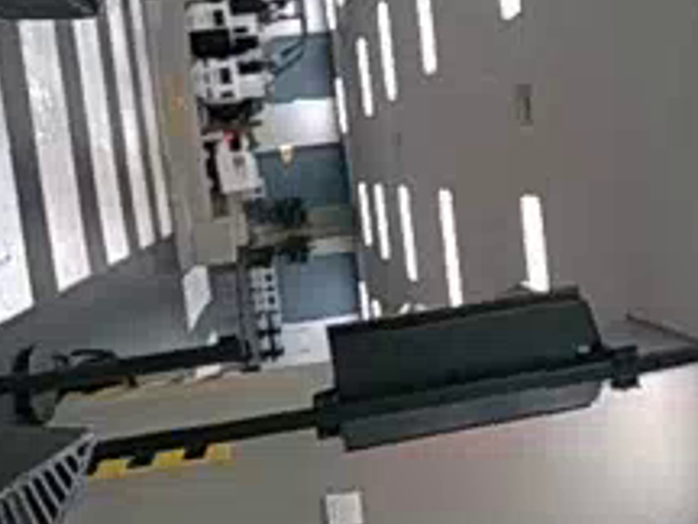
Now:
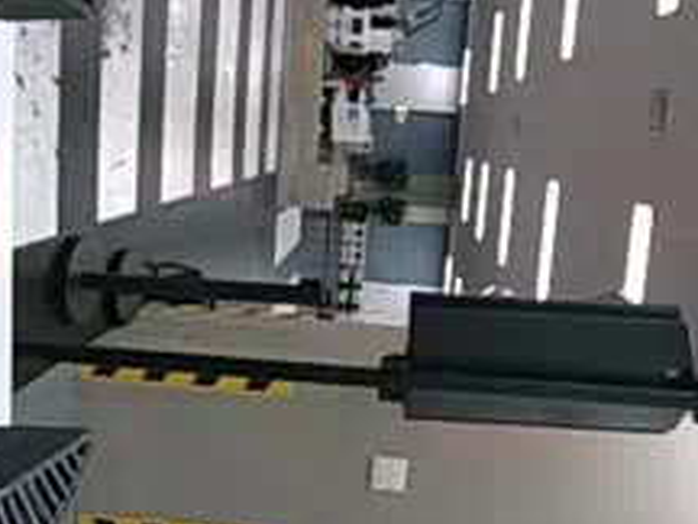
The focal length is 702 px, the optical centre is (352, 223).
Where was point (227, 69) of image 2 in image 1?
[102, 142]
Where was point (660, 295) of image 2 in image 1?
[562, 277]
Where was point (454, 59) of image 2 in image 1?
[326, 91]
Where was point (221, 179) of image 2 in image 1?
[117, 253]
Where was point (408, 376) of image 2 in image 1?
[341, 409]
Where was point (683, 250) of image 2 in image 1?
[573, 231]
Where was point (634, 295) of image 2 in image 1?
[540, 283]
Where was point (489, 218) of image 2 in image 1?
[392, 237]
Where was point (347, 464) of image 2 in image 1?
[301, 511]
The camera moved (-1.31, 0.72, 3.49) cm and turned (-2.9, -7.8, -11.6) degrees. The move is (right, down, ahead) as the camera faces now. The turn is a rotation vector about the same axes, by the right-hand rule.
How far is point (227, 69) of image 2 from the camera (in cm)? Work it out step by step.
Same point in image 1: (102, 142)
Lens distortion: small
With the camera's turn undone = (102, 142) rotated by (2.9, 7.8, 11.6) degrees = (227, 72)
Parallax in y = 72 - 69 = 3 px, too small to triangulate
Depth by eye: about 449.6 cm
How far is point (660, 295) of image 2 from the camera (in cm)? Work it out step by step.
Same point in image 1: (562, 277)
Lens distortion: small
With the camera's turn undone = (562, 277) rotated by (2.9, 7.8, 11.6) degrees = (657, 296)
Parallax in x = 657 - 660 = -3 px, too small to triangulate
Depth by eye: about 401.2 cm
